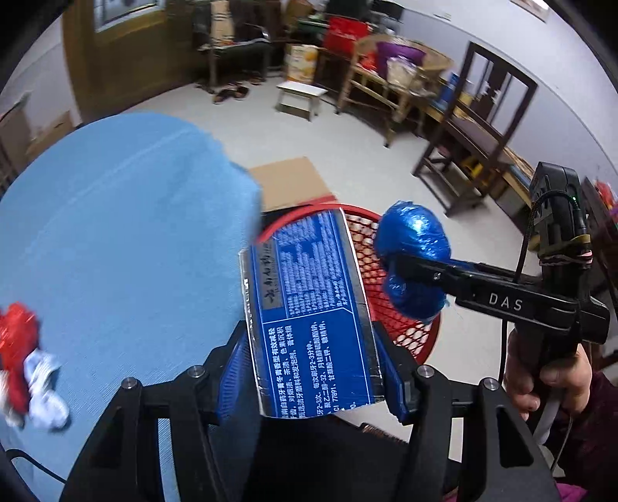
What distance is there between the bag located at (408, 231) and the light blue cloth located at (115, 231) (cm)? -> 30.6
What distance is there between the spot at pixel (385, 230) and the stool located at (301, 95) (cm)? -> 152.9
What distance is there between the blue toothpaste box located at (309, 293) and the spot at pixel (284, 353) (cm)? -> 3.0
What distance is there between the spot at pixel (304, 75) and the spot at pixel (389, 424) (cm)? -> 253.6
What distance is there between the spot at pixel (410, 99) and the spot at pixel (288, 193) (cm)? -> 128.7
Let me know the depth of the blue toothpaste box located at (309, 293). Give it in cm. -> 11.0
